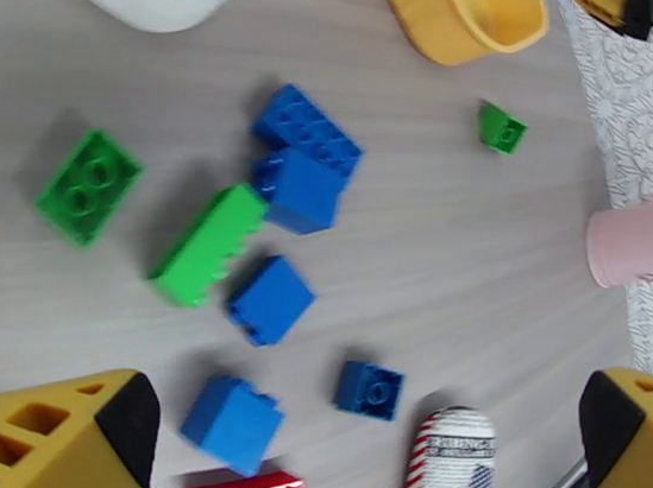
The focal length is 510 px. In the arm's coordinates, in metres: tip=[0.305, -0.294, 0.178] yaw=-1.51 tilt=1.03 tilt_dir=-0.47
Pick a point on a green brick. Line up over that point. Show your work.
Green brick: at (233, 214)
Spot straight below the gripper: (131, 365)
Error right in the image ~ 0.036 m
Error up in the image ~ 0.076 m
Image right, in the arm's axes = (cos(yaw), sin(yaw)) = (cos(-1.51), sin(-1.51)) = (0.061, -0.998)
Image up, in the arm's axes = (-sin(yaw), cos(yaw)) = (0.998, 0.061)
Move = error right * image right + error up * image up = 0.036 * (0.061, -0.998) + 0.076 * (0.998, 0.061) = (0.078, -0.031) m
New position = tip + move = (0.305, -0.294) + (0.078, -0.031) = (0.383, -0.325) m
Length of the move = sqrt(0.078**2 + (-0.031)**2) = 0.084 m
Lined up already (within 0.02 m)? 0.084 >= 0.02, so no
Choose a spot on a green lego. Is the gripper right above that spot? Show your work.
Green lego: at (81, 198)
Spot straight below the gripper: (131, 365)
Error right in the image ~ -0.036 m
Error up in the image ~ 0.071 m
Image right, in the arm's axes = (cos(yaw), sin(yaw)) = (cos(-1.51), sin(-1.51)) = (0.061, -0.998)
Image up, in the arm's axes = (-sin(yaw), cos(yaw)) = (0.998, 0.061)
Move = error right * image right + error up * image up = -0.036 * (0.061, -0.998) + 0.071 * (0.998, 0.061) = (0.069, 0.040) m
New position = tip + move = (0.305, -0.294) + (0.069, 0.040) = (0.374, -0.254) m
Length of the move = sqrt(0.069**2 + 0.040**2) = 0.080 m
Lined up (within 0.02 m)? 0.080 >= 0.02, so no
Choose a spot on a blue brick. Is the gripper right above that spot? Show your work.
Blue brick: at (233, 422)
Spot straight below the gripper: (131, 365)
Error right in the image ~ 0.041 m
Error up in the image ~ -0.023 m
Image right, in the arm's axes = (cos(yaw), sin(yaw)) = (cos(-1.51), sin(-1.51)) = (0.061, -0.998)
Image up, in the arm's axes = (-sin(yaw), cos(yaw)) = (0.998, 0.061)
Move = error right * image right + error up * image up = 0.041 * (0.061, -0.998) + (-0.023) * (0.998, 0.061) = (-0.020, -0.042) m
New position = tip + move = (0.305, -0.294) + (-0.020, -0.042) = (0.285, -0.336) m
Length of the move = sqrt((-0.020)**2 + (-0.042)**2) = 0.047 m
Lined up (within 0.02 m)? 0.047 >= 0.02, so no
